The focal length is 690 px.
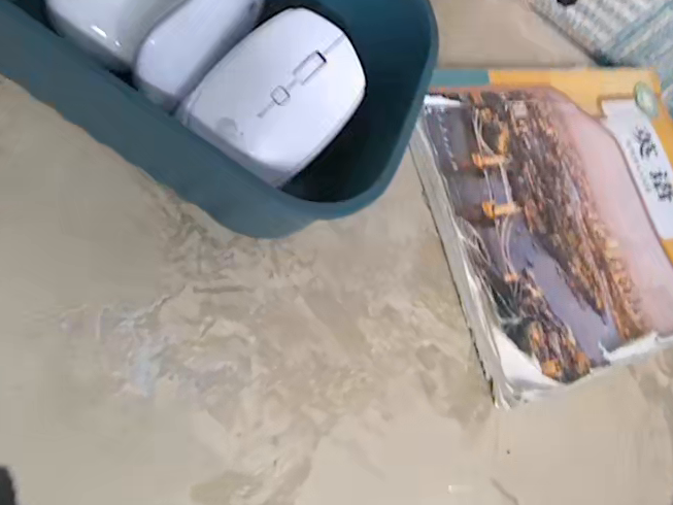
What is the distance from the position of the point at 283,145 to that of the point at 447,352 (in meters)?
0.138

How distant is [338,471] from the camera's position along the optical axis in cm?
32.2

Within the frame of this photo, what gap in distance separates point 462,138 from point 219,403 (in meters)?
0.196

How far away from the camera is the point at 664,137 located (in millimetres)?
507

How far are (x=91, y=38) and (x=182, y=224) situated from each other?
0.089m

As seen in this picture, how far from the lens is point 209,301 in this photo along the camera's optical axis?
1.037 feet

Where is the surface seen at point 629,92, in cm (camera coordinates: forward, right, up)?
(50.5, 22.1, 11.5)

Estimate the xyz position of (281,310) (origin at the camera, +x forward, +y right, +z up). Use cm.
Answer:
(33.2, -2.5, -2.2)

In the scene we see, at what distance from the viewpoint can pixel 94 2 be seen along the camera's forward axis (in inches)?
11.93

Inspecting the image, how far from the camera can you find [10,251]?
0.281 metres

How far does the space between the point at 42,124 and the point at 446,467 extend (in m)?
0.236

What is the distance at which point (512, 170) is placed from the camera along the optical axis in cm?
41.5

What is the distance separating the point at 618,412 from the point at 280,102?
26.1 cm

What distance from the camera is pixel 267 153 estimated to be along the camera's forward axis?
30.2 centimetres

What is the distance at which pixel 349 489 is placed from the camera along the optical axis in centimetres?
32.2

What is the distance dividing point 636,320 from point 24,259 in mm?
334

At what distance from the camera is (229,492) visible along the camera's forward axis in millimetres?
296

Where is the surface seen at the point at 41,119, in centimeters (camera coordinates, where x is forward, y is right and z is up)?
(30.4, -13.0, 5.7)
